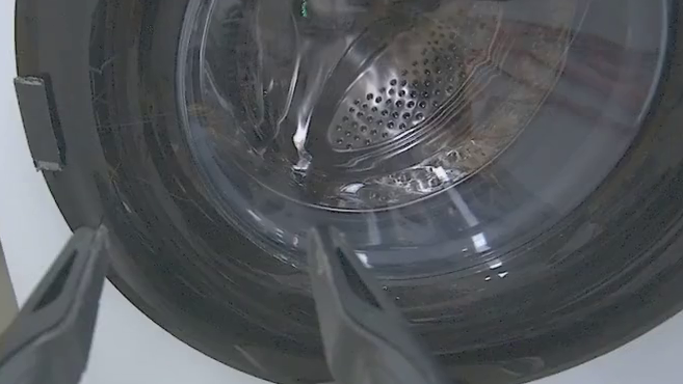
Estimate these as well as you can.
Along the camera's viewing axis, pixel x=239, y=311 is 38.3 cm out.
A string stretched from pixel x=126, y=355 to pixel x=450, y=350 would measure 27.5 cm.
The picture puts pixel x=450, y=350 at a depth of 41.3 cm.
